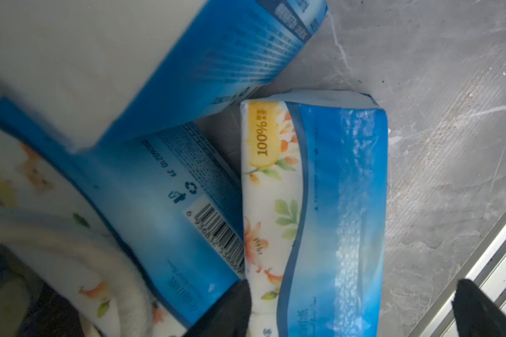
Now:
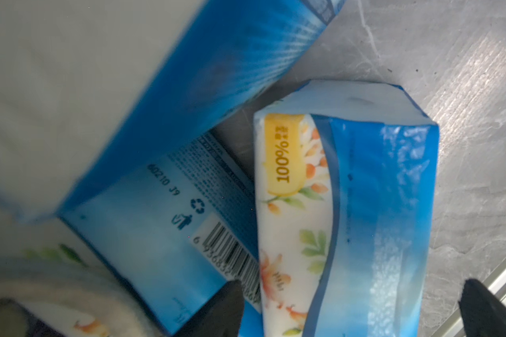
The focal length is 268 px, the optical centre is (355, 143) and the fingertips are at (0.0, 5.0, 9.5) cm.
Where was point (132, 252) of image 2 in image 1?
[134, 219]
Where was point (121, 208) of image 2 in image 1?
[127, 181]
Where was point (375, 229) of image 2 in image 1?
[337, 197]
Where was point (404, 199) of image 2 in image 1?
[360, 170]
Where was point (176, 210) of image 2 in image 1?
[173, 188]
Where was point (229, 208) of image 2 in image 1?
[219, 195]
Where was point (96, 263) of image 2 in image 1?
[103, 229]
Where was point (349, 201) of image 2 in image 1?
[315, 172]
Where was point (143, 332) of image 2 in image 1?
[139, 291]
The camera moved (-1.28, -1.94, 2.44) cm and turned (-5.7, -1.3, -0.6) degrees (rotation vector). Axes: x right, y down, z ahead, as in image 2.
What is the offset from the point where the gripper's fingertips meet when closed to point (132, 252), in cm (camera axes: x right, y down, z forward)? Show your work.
In image 1: (134, 219)
Lens distortion: small
Without the rotation = (134, 219) rotated by (5.7, 1.3, 0.6) degrees = (148, 188)
Parallax in y = 188 - 252 = -64 px
Pixels from centre = 188 - 143 = 45 px
Depth = (focal length * move down - pixels from centre * move ahead) / parallax = (268 * (-1.94) - 45 * 2.44) / (-64) = (-519.92 - 109.8) / (-64) = -629.72 / (-64) = 9.8 cm
Right of the camera ≈ -8.2 cm
Down from the camera ≈ 3.8 cm
From the fingertips = (right, down, depth) - fingertips = (-8.2, 3.8, 9.8) - (0.0, 5.0, 9.5) = (-8.2, -1.2, 0.3) cm
Would the fingertips close on that exact spot? no
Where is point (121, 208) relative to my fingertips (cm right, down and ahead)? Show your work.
In image 1: (127, 181)
Lens distortion: small
Without the rotation = (127, 181) rotated by (5.7, 1.3, 0.6) degrees = (139, 151)
Parallax in y = 151 - 208 = -57 px
Pixels from centre = 151 - 143 = 8 px
Depth = (focal length * move down - pixels from centre * move ahead) / parallax = (268 * (-1.94) - 8 * 2.44) / (-57) = (-519.92 - 19.52) / (-57) = -539.44 / (-57) = 9.5 cm
Right of the camera = (x - centre x) * depth / focal length = (121 - 355) * 9.5 / 268 = -8.3 cm
Down from the camera = (y - centre y) * depth / focal length = (208 - 143) * 9.5 / 268 = 2.3 cm
From the fingertips = (right, down, depth) - fingertips = (-8.3, 2.3, 9.5) - (0.0, 5.0, 9.5) = (-8.3, -2.7, 0.0) cm
Would the fingertips close on that exact spot? no
